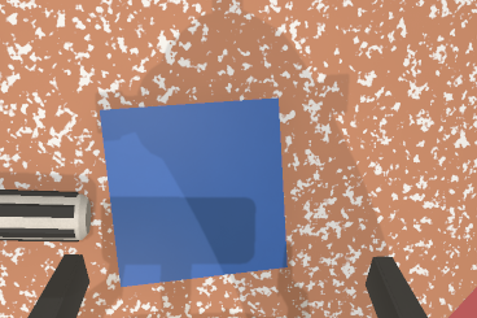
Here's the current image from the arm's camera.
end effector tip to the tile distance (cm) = 10.4
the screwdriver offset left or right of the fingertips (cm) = left: 10.4
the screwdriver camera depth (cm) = 19.3
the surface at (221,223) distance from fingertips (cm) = 10.4
